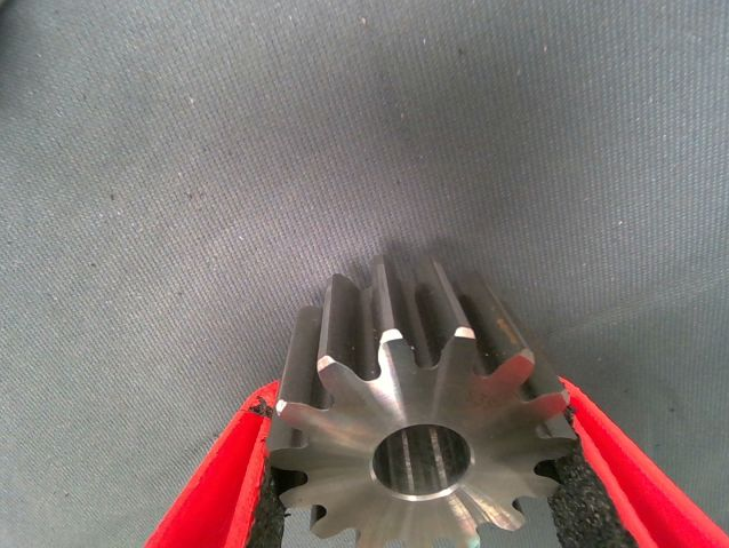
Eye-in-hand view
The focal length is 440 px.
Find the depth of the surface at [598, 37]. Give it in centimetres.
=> 8.1 centimetres
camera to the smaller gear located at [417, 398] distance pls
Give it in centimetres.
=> 6.7 centimetres
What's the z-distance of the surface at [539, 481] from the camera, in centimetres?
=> 7.4 centimetres
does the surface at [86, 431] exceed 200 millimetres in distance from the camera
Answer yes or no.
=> no
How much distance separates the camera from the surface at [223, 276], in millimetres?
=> 102 millimetres
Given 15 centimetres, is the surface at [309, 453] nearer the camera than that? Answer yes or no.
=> yes
